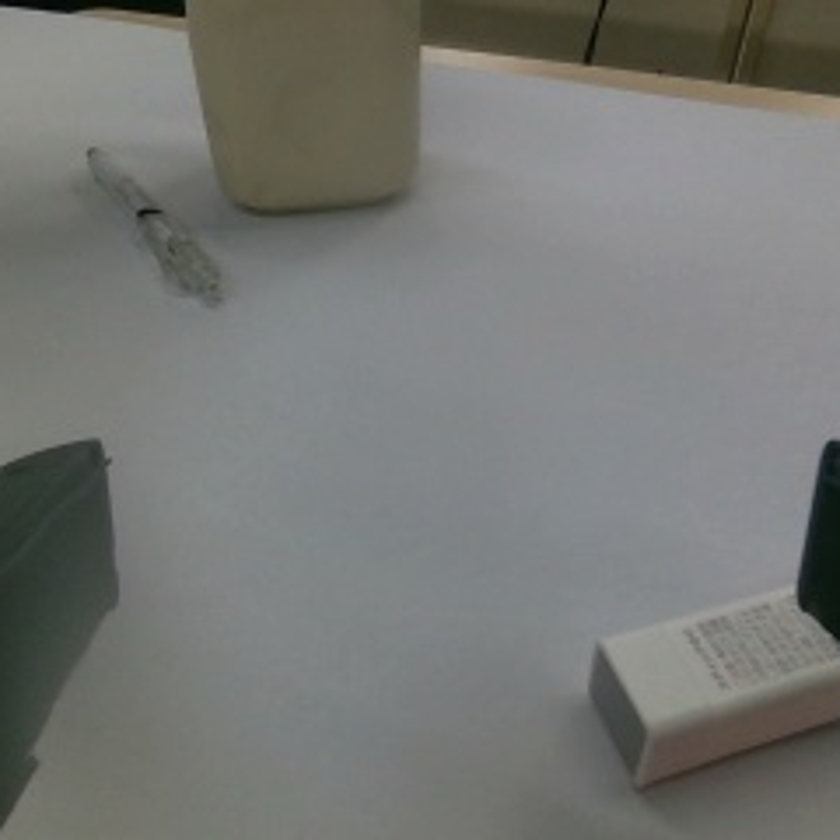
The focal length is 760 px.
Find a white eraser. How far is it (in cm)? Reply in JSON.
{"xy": [719, 680], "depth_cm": 12.6}
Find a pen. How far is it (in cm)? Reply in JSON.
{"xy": [183, 260], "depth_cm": 27.5}
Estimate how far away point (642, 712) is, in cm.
12.3
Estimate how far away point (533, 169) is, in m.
0.329
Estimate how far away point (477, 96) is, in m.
0.400
